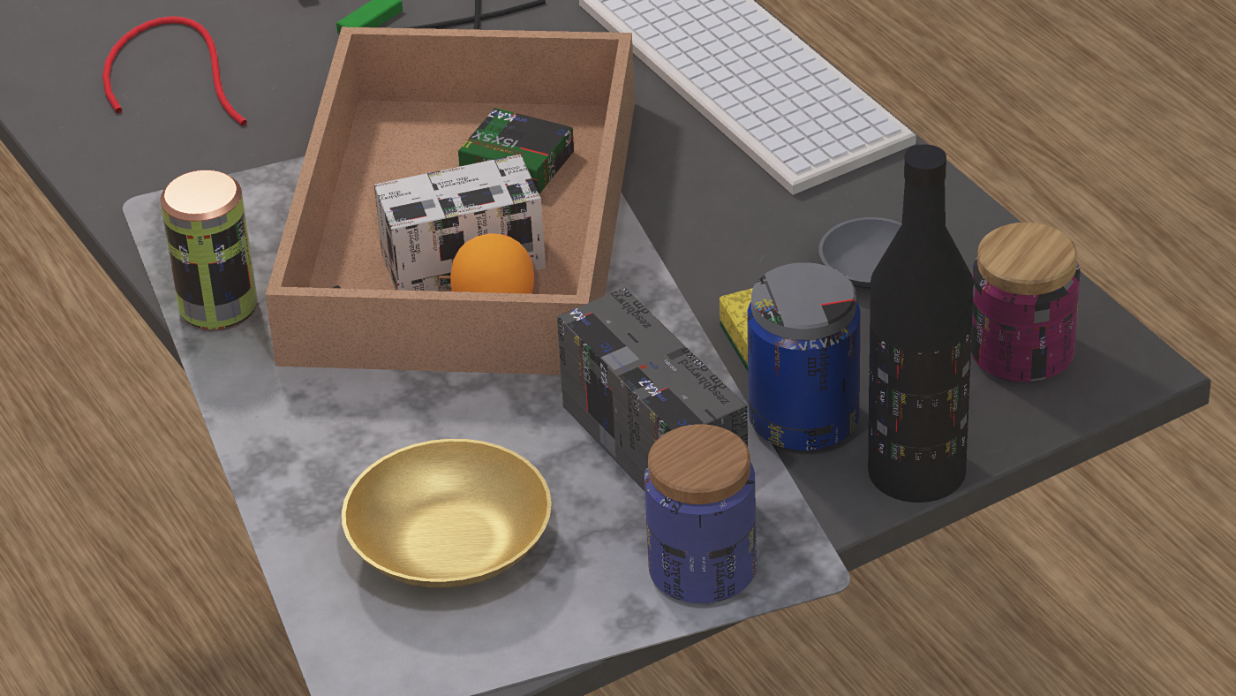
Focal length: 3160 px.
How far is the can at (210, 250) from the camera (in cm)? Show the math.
Real size ≈ 13.3 cm
Endpoints: (197, 172), (223, 328)
Size in pixels = √((223 - 197)² + (328 - 172)²) = 158 px
Depth = focal length · real size / size in pixels = 3160 · 13.3 / 158 = 266.0 cm
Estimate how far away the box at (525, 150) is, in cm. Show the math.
Real size ≈ 8.3 cm
Endpoints: (474, 132), (563, 163)
Size in pixels = √((563 - 474)² + (163 - 132)²) = 94 px
Depth = focal length · real size / size in pixels = 3160 · 8.3 / 94 = 279.0 cm
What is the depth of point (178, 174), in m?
2.786
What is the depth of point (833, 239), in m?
2.654
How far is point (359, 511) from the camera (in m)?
2.402
